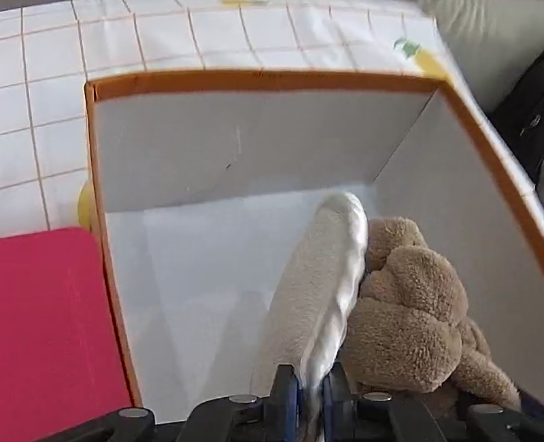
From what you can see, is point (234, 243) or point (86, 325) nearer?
point (86, 325)

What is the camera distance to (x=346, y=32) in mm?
474

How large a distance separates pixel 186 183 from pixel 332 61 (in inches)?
8.61

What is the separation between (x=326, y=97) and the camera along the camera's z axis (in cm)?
27.5

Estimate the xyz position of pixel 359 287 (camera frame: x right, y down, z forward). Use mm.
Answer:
(26, 20, 151)

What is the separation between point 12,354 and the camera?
5.60 inches

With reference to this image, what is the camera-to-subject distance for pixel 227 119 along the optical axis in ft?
0.875

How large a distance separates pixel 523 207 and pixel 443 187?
64 millimetres

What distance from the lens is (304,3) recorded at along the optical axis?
1.573ft

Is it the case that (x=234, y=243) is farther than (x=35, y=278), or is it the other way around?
(x=234, y=243)

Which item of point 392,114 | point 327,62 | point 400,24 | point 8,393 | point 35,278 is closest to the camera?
point 8,393

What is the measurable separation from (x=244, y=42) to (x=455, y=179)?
0.760 ft

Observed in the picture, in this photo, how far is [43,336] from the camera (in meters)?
0.148

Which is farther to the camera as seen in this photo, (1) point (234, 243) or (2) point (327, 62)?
(2) point (327, 62)

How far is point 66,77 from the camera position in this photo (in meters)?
0.360

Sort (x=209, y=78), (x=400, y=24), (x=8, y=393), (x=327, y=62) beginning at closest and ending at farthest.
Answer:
(x=8, y=393), (x=209, y=78), (x=327, y=62), (x=400, y=24)

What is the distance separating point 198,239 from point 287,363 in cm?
19.1

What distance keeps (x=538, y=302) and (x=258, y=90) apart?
0.185 metres

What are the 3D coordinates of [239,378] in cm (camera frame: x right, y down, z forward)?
(-1.9, 8.8, 27.5)

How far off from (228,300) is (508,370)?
171 millimetres

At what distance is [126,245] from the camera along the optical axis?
0.978 ft

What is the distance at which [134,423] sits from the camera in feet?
0.293

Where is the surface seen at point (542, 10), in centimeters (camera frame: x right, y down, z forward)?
(46.8, -38.5, 75.3)
